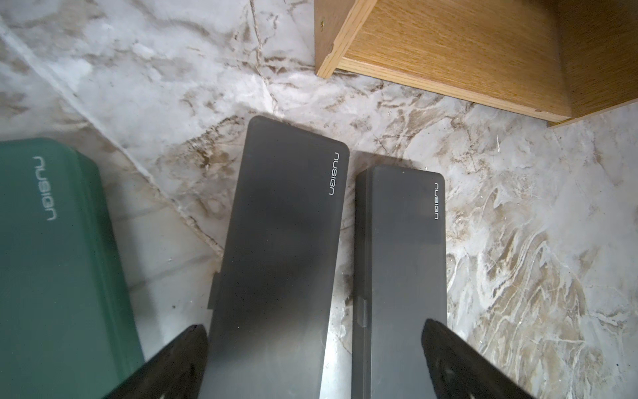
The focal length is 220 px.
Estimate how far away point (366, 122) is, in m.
0.190
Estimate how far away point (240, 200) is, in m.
0.126
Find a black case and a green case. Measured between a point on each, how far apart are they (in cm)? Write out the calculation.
Black case: pixel (399, 196), depth ≈ 16.4 cm
Green case: pixel (69, 342), depth ≈ 9.8 cm
Offset in the image plane ≈ 18.1 cm
Depth offset = 16.4 − 9.8 = 6.6 cm
Distance = √(offset in the image plane² + depth offset²) = √(18.1² + 6.6²) = 19.3 cm
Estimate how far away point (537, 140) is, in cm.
27.2
